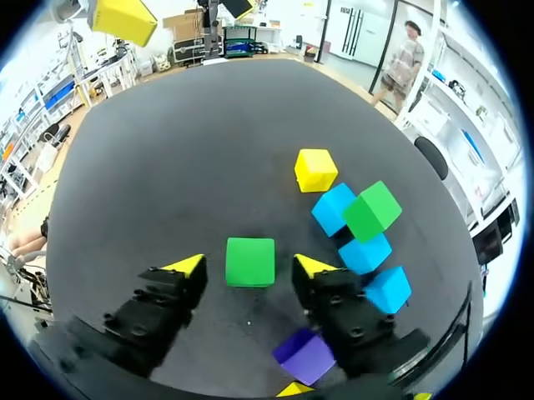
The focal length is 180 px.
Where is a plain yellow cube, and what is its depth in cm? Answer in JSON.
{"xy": [316, 168], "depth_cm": 14.5}
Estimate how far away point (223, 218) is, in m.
0.145
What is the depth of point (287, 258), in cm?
13.0
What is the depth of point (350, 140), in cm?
22.4
